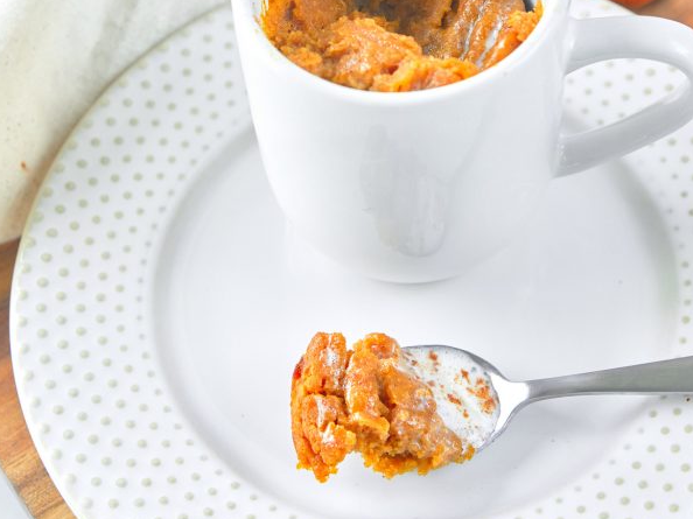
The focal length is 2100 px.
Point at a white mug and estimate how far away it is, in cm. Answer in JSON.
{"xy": [449, 133], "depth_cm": 48.0}
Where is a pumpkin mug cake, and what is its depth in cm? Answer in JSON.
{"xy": [398, 12], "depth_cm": 52.8}
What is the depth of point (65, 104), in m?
0.577
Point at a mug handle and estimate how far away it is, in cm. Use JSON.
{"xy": [651, 116], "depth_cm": 51.8}
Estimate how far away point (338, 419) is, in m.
0.489
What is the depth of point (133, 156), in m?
0.558
